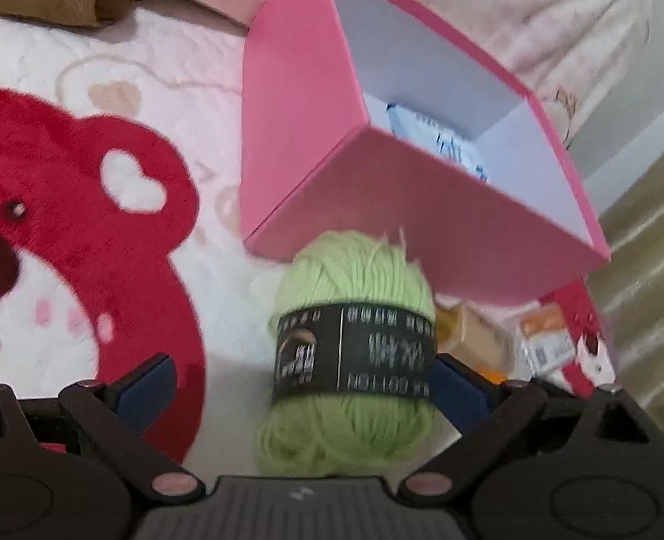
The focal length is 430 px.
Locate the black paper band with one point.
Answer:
(353,355)

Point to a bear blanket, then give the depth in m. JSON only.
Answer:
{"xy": [5, 225], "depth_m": 0.146}

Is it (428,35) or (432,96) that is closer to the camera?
(428,35)

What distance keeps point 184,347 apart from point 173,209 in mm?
74

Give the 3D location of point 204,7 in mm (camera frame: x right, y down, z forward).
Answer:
(-101, -216, 299)

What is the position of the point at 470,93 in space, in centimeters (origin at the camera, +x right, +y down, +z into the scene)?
(13.8, -17.2, 39.0)

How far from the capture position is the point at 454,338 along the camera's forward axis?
0.908 feet

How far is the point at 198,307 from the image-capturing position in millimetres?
193

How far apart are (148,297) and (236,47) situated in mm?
224

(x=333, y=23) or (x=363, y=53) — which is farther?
(x=363, y=53)

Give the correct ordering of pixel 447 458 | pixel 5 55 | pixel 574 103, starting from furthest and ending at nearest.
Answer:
pixel 574 103, pixel 5 55, pixel 447 458

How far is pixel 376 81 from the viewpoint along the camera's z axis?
0.367 metres

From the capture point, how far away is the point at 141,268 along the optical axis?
0.601 ft

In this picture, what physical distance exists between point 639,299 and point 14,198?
92.2cm

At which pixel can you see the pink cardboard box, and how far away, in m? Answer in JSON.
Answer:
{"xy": [295, 132], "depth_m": 0.197}

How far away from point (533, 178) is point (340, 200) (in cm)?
27.8

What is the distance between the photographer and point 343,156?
0.167 meters

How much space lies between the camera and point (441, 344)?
281mm

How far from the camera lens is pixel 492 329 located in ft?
0.941

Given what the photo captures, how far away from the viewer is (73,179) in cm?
17.9

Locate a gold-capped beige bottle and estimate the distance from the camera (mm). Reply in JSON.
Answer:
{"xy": [472, 338], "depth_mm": 274}

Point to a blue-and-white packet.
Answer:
(440, 147)
